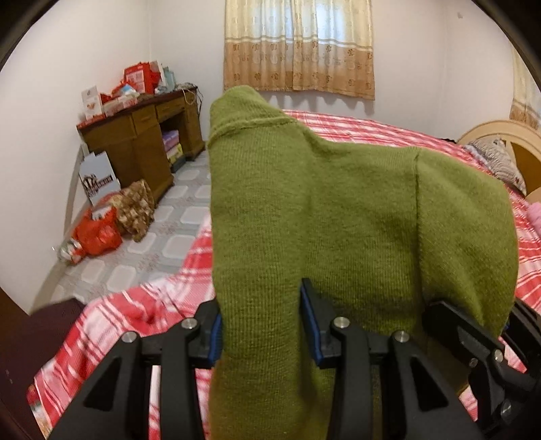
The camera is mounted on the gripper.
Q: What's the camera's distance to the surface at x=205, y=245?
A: approx. 11.8 inches
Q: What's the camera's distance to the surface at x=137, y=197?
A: approx. 44.0 inches
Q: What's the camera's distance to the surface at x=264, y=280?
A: approx. 3.9 inches
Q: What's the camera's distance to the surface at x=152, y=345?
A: approx. 2.6 inches
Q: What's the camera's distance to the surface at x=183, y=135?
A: approx. 67.1 inches
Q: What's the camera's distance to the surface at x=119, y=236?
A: approx. 41.8 inches
